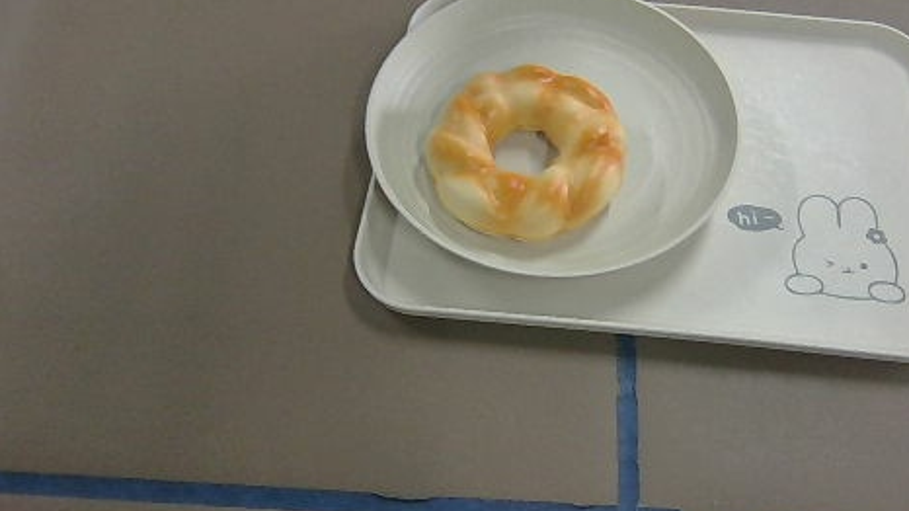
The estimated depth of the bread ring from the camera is 47.2 cm.
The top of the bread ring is 3.4 cm above the tabletop.
